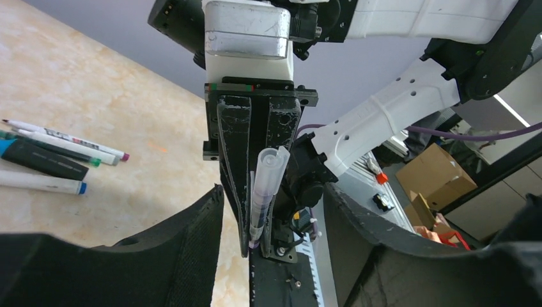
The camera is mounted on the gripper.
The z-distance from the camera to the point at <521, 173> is 3.148 metres.
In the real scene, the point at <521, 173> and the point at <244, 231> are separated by 4.101 metres, point to point.
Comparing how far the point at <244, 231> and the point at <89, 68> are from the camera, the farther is the point at <89, 68>.
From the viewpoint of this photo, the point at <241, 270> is 0.379 metres away.
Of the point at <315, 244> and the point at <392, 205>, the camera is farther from the point at <392, 205>.
